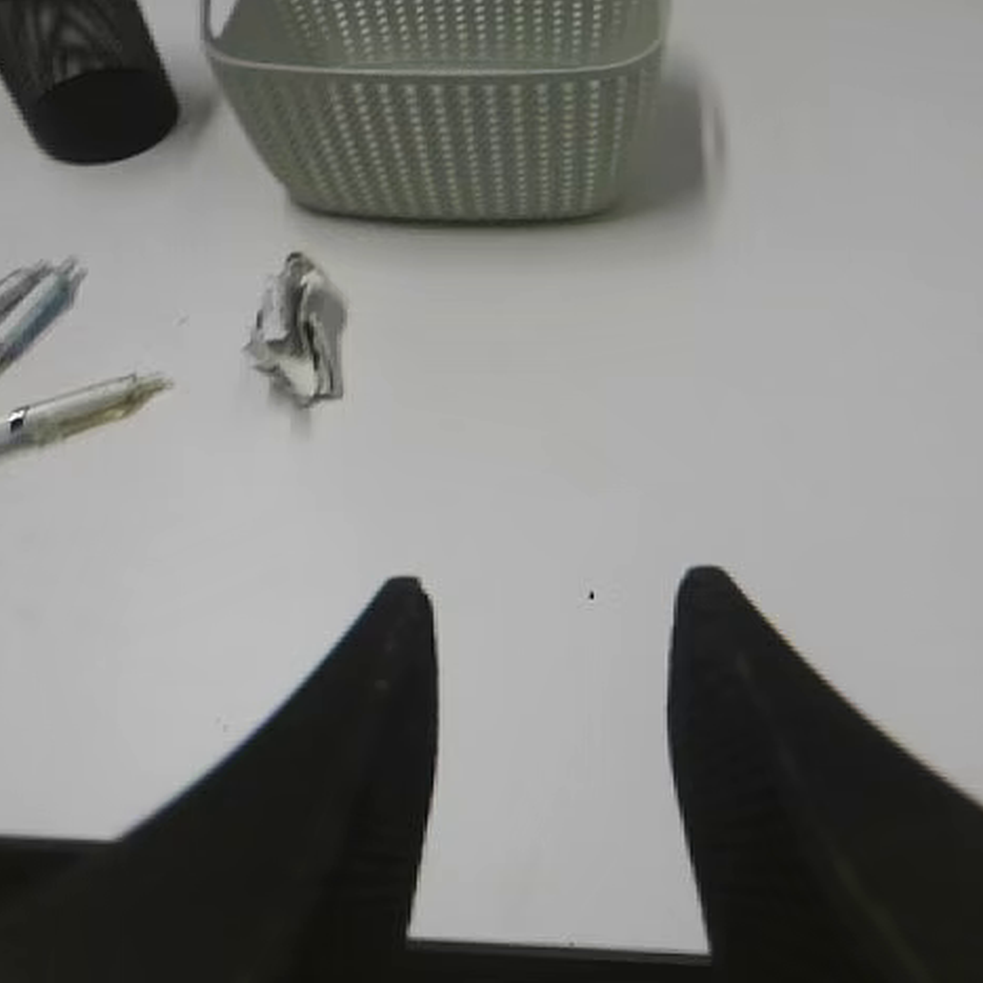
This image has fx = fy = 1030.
**check: width of the paper at column 299, row 321 < 1.9 cm?**
no

**The paper at column 299, row 321 length?**
6.3 cm

**Give me the depth of the paper at column 299, row 321.**
43.8 cm

**Tell me how far into the scene the basket at column 449, row 97 sits, measured from the camera.**
43.0 cm

